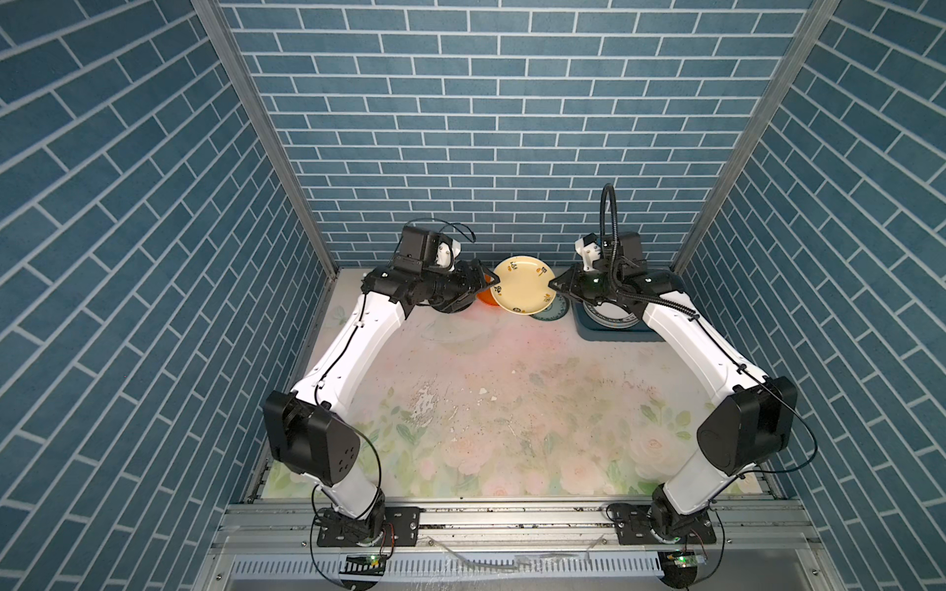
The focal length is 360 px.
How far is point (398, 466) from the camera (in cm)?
83.6
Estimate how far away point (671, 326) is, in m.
0.551
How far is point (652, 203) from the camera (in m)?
1.091
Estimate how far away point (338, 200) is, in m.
1.087
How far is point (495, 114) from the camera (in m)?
0.887
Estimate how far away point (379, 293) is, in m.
0.547
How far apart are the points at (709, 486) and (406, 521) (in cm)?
57.3
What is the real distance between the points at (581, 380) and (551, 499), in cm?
30.4
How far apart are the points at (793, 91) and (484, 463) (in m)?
1.092
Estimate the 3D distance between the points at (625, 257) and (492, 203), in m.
0.554
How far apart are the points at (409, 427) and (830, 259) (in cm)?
97.1
